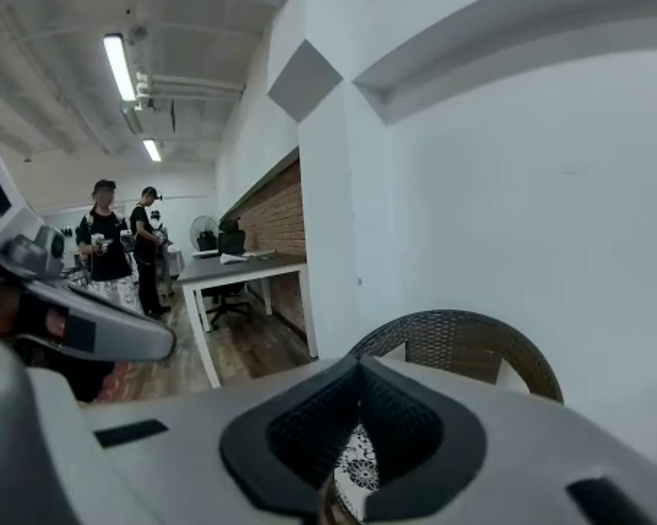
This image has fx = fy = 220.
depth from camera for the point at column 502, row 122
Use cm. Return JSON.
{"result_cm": 39.5}

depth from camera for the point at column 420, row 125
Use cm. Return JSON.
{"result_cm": 61.3}

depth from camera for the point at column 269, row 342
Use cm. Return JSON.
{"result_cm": 188.0}

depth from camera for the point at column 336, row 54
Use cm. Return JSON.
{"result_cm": 60.1}

